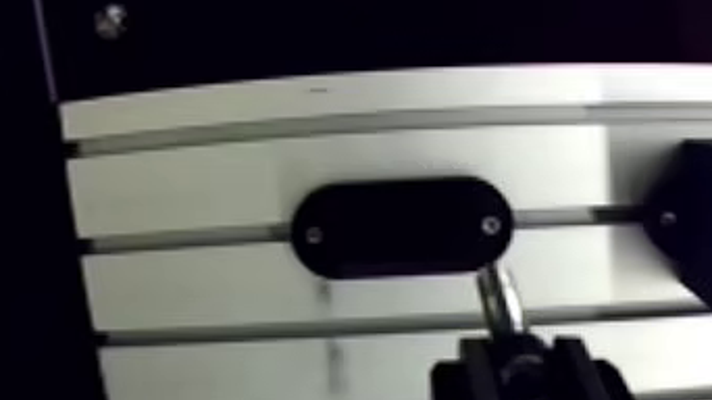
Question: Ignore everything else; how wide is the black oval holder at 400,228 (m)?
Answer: It measures about 0.044 meters.

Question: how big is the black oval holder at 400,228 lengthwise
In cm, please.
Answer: It's about 10.6 centimeters long.

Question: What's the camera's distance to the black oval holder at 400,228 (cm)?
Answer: The depth is 36.9 centimeters.

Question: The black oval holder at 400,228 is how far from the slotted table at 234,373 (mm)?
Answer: My estimate is 116 millimeters.

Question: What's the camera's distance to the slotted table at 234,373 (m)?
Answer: Its depth is about 0.405 meters.

